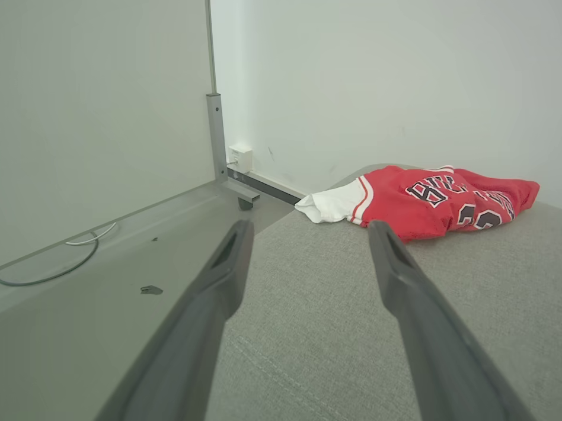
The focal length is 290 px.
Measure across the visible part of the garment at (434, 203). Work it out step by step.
Real size ≈ 32.8 cm
Opposite edges: (297, 203), (532, 203)
Apparent size = 532 - 297 = 235 px
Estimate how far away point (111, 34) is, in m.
0.665
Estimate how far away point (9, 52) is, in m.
0.541
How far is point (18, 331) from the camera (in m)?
0.601
